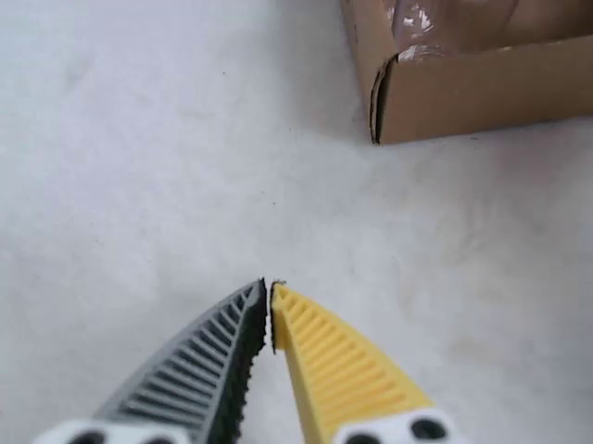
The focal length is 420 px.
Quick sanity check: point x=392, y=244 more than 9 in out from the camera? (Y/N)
N
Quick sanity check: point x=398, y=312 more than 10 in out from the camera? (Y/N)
N
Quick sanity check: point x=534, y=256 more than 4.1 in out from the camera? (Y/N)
Y
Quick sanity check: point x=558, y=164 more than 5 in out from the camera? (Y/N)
Y
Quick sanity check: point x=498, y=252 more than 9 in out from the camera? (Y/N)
N
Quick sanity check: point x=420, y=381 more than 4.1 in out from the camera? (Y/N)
Y
